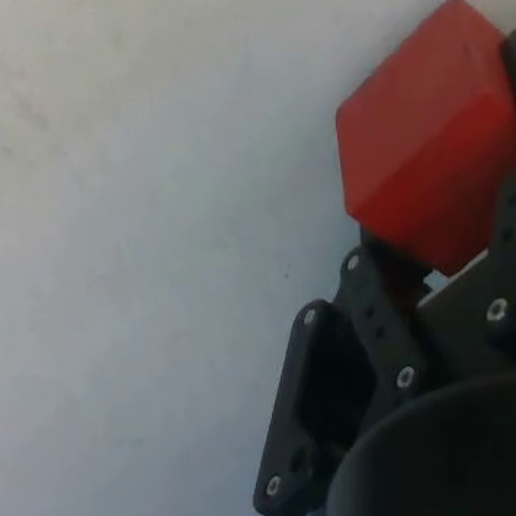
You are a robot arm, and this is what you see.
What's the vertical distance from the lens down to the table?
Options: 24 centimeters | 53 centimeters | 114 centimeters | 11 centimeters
24 centimeters

